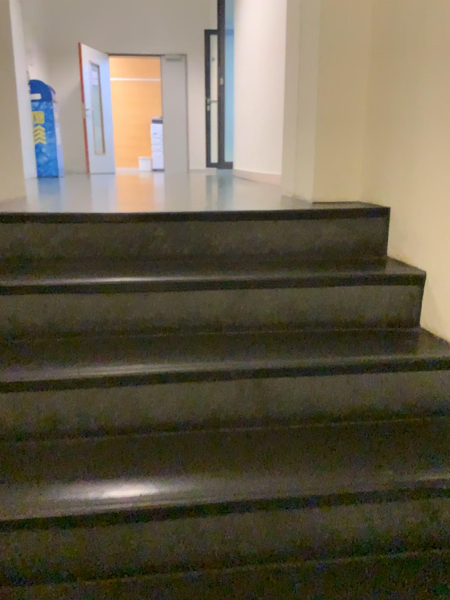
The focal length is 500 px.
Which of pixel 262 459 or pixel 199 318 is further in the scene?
pixel 199 318

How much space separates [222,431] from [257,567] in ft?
1.02

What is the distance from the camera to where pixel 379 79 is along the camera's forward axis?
5.69 feet

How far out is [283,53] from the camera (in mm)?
3426

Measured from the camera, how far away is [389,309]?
59.9 inches

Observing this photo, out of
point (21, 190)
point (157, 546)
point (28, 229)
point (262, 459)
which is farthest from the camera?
point (21, 190)

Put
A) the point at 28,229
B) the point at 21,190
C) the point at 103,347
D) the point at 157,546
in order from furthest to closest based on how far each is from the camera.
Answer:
the point at 21,190 → the point at 28,229 → the point at 103,347 → the point at 157,546

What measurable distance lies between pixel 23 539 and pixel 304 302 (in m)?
0.93

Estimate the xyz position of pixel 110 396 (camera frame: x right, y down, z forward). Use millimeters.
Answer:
(-274, 247, 1210)

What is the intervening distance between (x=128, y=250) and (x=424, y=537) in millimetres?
1143

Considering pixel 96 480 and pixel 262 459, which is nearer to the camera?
pixel 96 480

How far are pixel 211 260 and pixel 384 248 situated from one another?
605mm

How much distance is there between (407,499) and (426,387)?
33cm

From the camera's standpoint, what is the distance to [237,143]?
414 cm

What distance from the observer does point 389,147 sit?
1679 mm

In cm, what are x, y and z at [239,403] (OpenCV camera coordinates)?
(4, 27, 125)

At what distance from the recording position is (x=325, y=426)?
1.28m

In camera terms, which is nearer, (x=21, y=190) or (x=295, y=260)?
(x=295, y=260)

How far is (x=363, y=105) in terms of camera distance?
1.85 m

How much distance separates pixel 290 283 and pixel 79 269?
67 centimetres

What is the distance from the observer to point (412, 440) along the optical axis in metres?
1.24

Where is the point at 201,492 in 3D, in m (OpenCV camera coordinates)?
(-0.05, 0.41, 1.03)

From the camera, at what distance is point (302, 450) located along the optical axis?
1202 millimetres
